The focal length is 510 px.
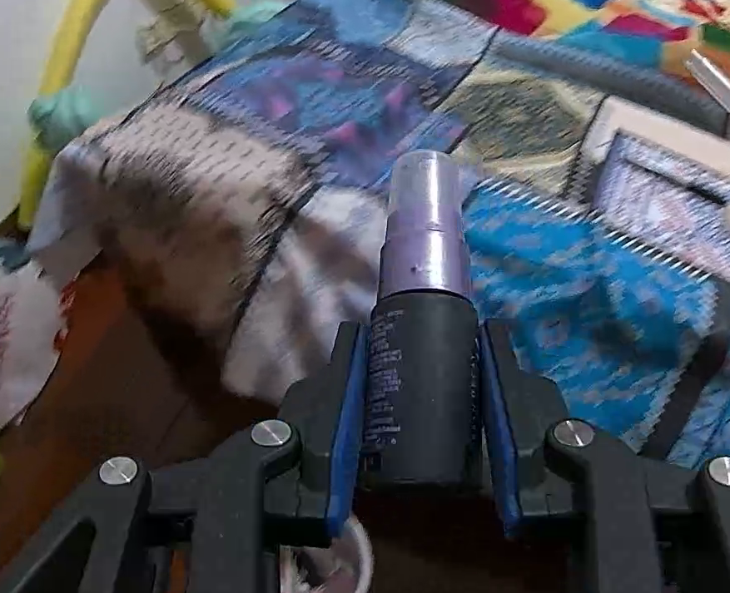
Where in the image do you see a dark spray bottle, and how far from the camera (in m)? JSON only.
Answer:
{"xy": [424, 363], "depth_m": 0.106}

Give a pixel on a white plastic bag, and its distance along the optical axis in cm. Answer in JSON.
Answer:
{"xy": [8, 330], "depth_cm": 73.0}

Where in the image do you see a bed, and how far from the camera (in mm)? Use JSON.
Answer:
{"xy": [591, 189], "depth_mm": 463}

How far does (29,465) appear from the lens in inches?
28.68

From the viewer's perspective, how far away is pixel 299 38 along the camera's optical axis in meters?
0.638

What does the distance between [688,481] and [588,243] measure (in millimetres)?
390

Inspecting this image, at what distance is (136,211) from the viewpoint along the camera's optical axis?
1.503ft

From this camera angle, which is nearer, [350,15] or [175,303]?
[175,303]

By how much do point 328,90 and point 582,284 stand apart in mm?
331

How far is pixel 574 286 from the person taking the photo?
0.400 m

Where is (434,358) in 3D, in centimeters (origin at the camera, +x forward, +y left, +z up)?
(10.7, -1.4, -1.3)

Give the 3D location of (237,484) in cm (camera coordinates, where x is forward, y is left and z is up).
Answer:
(7.5, 2.0, -3.0)

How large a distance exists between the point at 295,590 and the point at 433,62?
0.752 m

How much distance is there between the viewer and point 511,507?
2.87 inches

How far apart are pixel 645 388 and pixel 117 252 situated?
56.5 centimetres

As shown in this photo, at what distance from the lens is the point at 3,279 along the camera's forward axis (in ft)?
2.336

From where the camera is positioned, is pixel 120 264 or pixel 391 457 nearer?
pixel 391 457

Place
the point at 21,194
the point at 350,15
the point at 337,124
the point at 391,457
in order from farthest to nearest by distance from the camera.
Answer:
the point at 21,194 > the point at 350,15 > the point at 337,124 > the point at 391,457

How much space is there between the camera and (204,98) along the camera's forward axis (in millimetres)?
491

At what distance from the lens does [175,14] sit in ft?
3.766
